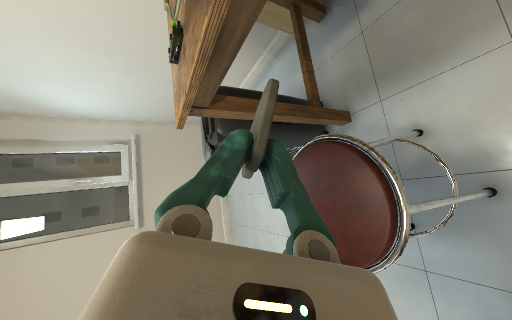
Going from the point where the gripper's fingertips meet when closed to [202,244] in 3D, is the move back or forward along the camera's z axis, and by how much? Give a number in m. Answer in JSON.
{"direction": "back", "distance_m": 0.077}

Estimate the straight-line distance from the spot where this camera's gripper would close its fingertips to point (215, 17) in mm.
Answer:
179

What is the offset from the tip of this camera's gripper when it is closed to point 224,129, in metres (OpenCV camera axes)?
(-0.108, -0.097, 0.510)

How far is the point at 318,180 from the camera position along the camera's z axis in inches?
15.61

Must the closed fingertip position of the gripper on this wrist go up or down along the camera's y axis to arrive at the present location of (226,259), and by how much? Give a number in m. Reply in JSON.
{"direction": "down", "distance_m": 0.032}

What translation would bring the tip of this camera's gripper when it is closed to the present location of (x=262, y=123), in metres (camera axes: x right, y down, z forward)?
(0.004, -0.013, -0.014)

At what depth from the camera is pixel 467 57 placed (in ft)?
1.647

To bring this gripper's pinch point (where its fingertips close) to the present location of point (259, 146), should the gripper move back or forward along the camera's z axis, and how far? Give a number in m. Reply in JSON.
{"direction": "back", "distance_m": 0.020}

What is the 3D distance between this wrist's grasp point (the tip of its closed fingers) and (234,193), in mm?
1936

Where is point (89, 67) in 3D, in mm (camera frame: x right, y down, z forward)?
(-1004, -558, 1110)

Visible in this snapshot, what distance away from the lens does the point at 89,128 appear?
1703mm

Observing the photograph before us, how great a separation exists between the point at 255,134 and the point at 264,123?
1.2 cm

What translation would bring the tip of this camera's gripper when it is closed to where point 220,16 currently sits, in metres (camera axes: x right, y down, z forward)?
(-0.040, -0.152, 0.083)

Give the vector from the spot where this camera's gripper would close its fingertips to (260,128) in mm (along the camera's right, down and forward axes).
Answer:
(3, -10, -15)

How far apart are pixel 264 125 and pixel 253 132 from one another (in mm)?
27

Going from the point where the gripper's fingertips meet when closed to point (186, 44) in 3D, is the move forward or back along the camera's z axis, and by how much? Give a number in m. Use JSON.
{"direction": "forward", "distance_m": 0.198}

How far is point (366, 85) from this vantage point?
0.738 m

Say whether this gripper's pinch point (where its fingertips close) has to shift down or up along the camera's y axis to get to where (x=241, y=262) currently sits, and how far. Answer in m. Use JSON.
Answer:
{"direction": "down", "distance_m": 0.033}

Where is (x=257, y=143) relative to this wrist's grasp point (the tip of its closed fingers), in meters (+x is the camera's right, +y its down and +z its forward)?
(0.001, -0.001, -0.019)

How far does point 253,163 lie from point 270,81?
59mm
